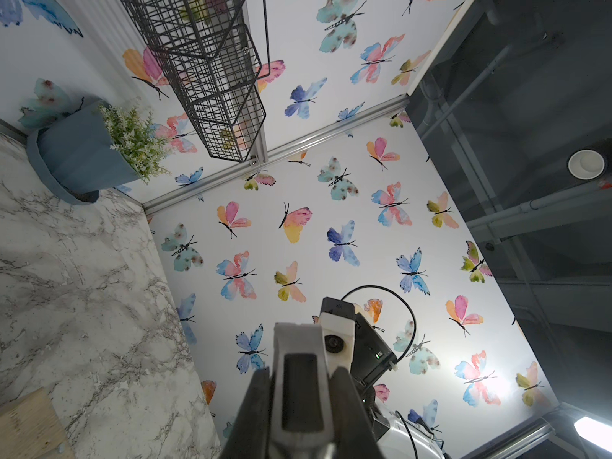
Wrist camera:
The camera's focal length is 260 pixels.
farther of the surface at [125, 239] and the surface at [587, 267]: the surface at [587, 267]
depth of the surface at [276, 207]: 32.8 inches
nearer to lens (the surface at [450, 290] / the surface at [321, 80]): the surface at [321, 80]
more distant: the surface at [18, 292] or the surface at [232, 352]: the surface at [232, 352]
